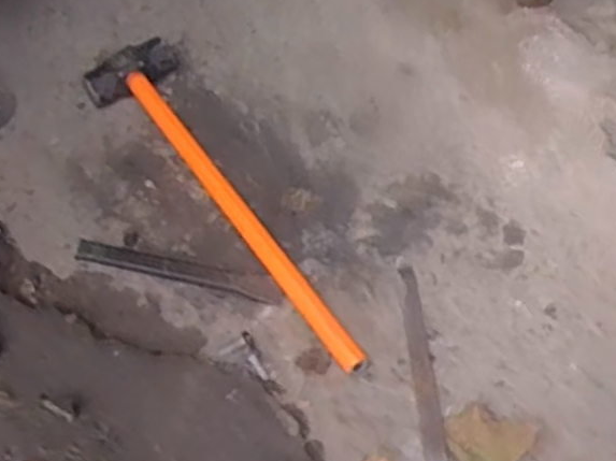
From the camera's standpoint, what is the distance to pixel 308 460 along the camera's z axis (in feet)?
2.461

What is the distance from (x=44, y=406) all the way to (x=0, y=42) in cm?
33.4

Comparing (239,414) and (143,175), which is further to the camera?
(143,175)

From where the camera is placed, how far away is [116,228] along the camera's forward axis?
0.829 m

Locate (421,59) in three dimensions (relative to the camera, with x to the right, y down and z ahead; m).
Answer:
(0.127, -0.191, 0.953)

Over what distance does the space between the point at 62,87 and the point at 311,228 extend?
11.00 inches

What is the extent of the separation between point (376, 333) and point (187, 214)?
0.723 ft

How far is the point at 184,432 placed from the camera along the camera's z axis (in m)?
0.748

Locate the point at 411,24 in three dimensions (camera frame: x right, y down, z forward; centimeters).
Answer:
(11.8, -23.5, 97.5)

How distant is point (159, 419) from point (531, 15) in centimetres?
59.9

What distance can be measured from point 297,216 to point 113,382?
0.242 meters

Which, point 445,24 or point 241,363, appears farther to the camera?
point 445,24

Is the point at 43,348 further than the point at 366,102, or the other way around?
the point at 366,102

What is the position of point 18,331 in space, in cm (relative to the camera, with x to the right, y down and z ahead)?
(-26.4, 9.2, 77.4)

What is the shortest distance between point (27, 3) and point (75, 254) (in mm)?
244

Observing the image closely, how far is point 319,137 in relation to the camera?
0.904m

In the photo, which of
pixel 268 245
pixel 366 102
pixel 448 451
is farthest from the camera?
pixel 366 102

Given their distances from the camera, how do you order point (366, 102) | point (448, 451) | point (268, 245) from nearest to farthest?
point (448, 451) < point (268, 245) < point (366, 102)

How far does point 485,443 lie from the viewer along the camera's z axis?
74.8 centimetres

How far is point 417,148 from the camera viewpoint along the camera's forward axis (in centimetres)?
89.8

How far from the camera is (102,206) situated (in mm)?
827

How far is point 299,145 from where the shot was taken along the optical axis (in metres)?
0.893

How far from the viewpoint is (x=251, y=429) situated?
2.477 feet
